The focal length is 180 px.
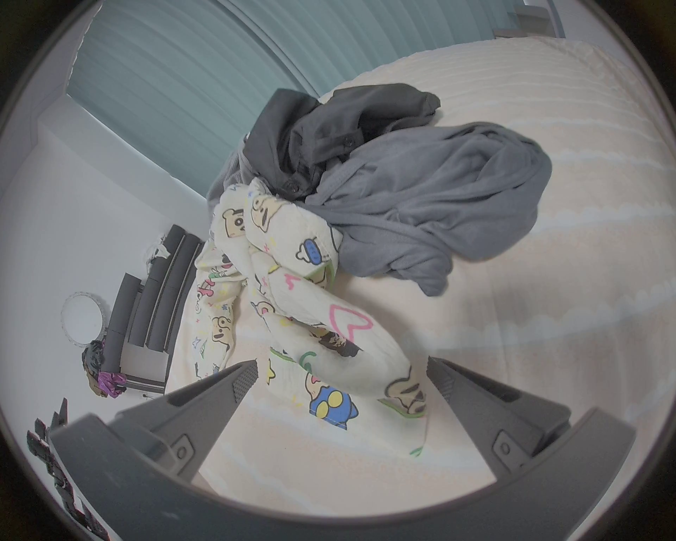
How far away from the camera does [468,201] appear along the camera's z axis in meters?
0.09

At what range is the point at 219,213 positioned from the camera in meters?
0.18

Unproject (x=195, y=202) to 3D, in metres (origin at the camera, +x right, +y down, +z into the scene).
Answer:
(-1.564, -0.743, 1.604)

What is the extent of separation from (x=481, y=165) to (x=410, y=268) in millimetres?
85

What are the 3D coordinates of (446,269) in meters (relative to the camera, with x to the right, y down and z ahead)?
(0.073, 0.000, 0.112)

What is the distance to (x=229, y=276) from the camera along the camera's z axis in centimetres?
23.5

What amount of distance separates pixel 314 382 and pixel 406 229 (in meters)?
0.14

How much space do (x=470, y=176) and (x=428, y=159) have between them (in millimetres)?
33

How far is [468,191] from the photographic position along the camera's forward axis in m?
0.09

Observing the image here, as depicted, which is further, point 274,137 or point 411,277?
point 274,137

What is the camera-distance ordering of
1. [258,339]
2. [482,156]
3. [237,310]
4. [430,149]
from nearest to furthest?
[482,156] < [430,149] < [258,339] < [237,310]

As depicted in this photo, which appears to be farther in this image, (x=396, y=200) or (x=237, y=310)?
(x=237, y=310)

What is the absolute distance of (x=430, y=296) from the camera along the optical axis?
11.7 centimetres

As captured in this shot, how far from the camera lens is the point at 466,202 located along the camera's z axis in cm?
9.3

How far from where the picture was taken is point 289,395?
0.466 ft

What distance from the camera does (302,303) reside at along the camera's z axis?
0.10 metres

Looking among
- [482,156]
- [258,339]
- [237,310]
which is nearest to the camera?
[482,156]

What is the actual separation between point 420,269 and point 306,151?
0.603 feet

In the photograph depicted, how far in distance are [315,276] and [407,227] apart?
0.07 meters

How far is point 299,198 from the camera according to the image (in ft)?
0.74

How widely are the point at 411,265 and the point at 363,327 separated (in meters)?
0.05

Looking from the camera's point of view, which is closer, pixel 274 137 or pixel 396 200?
pixel 396 200

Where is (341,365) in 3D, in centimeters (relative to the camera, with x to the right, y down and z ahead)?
(0.2, 5.7, 10.2)
